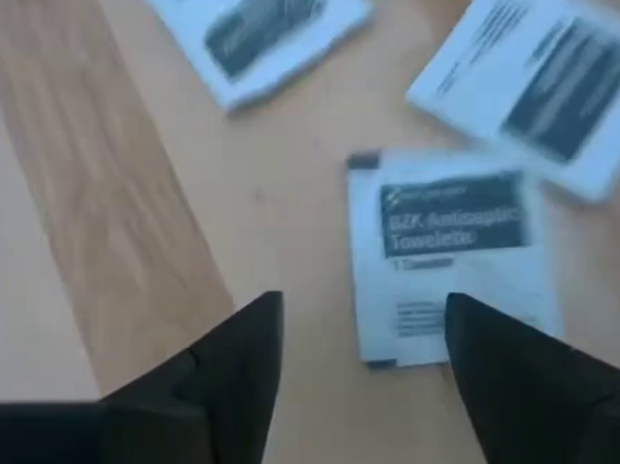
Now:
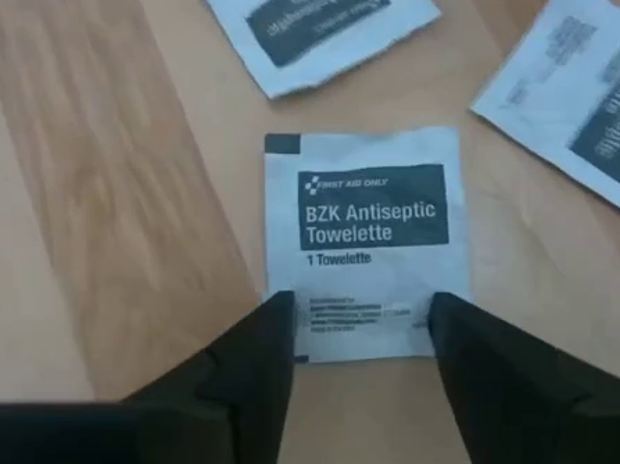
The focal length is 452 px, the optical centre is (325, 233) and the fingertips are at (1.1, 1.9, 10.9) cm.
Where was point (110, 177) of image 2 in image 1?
[100, 197]
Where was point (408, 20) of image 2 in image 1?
[344, 18]
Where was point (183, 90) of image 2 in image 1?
[156, 115]
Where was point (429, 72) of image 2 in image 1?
[367, 67]
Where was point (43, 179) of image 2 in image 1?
[47, 200]
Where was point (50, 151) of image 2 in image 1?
[51, 178]
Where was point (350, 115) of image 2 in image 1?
[299, 119]
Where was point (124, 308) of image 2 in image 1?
[119, 312]
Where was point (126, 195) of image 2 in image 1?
[115, 213]
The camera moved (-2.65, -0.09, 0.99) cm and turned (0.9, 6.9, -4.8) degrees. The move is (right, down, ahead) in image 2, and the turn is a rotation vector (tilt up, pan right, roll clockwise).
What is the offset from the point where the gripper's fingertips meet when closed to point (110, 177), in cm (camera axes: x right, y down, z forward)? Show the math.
Match in image 1: (100, 197)
Lens distortion: small
Without the rotation = (100, 197) rotated by (-0.9, -6.9, 4.8) degrees = (32, 179)
Shift in x = 32 - 110 = -78 px
Pixels from centre = 32 - 325 = -293 px
Depth = (focal length × move right - pixels from centre × move ahead) / shift = (452 × (-2.65) - (-293) × 0.99) / (-78) = (-1197.8 - (-290.07)) / (-78) = -907.73 / (-78) = 11.6 cm
Right of the camera = (x - centre x) × depth / focal length = (110 - 325) × 11.6 / 452 = -5.5 cm
Down from the camera = (y - centre y) × depth / focal length = (177 - 233) × 11.6 / 452 = -1.4 cm
From the fingertips = (right, down, depth) - fingertips = (-5.5, -1.4, 11.6) - (1.1, 1.9, 10.9) = (-6.6, -3.3, 0.7) cm
Between the fingers? no
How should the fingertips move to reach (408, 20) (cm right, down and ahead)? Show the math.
Match in image 1: (344, 18)
Lens distortion: small
Without the rotation = (344, 18) rotated by (-0.9, -6.9, 4.8) degrees = (307, 27)
Shift in x = 307 - 408 = -101 px
Pixels from centre = 307 - 325 = -18 px
Depth = (focal length × move right - pixels from centre × move ahead) / shift = (452 × (-2.65) - (-18) × 0.99) / (-101) = (-1197.8 - (-17.82)) / (-101) = -1179.98 / (-101) = 11.7 cm
Right of the camera = (x - centre x) × depth / focal length = (408 - 325) × 11.7 / 452 = 2.1 cm
Down from the camera = (y - centre y) × depth / focal length = (20 - 233) × 11.7 / 452 = -5.5 cm
From the fingertips = (right, down, depth) - fingertips = (2.1, -5.5, 11.7) - (1.1, 1.9, 10.9) = (1.0, -7.4, 0.8) cm
Between the fingers? no
